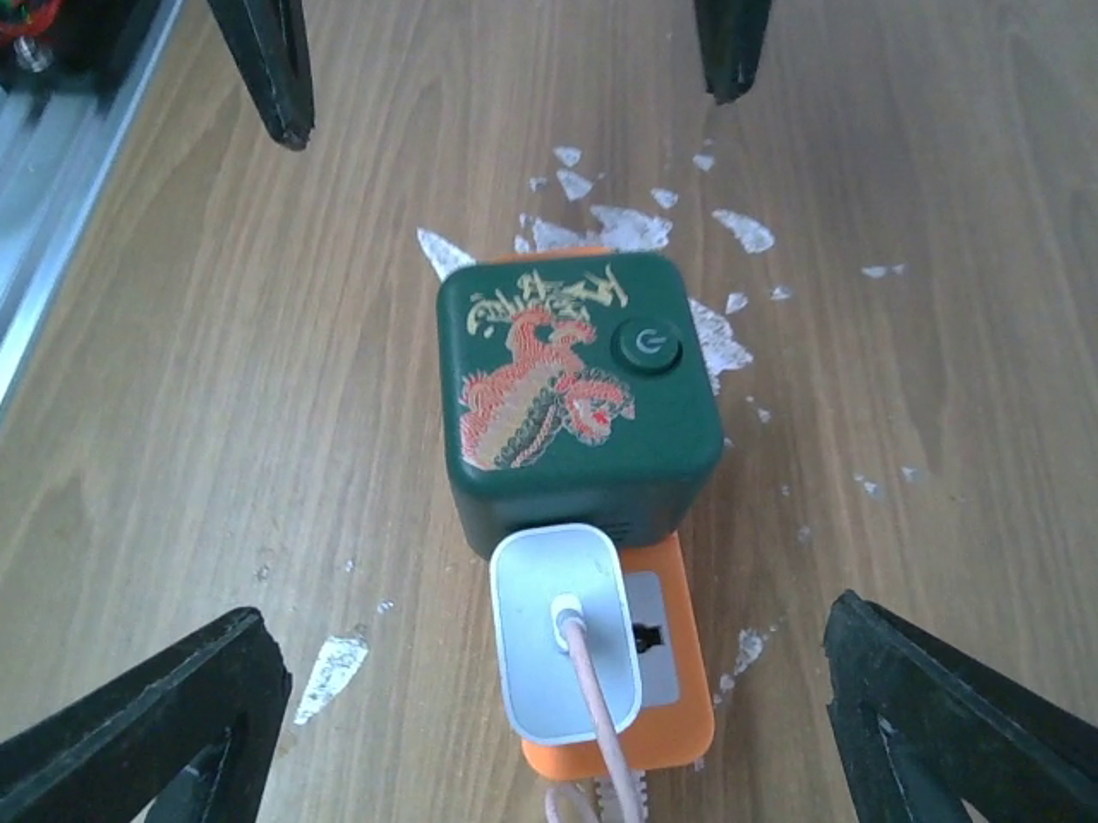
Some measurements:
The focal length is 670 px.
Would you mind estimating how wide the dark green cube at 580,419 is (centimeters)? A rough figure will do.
About 6 cm
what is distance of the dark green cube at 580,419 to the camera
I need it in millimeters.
About 133 mm
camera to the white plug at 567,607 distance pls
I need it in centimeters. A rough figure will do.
About 14 cm
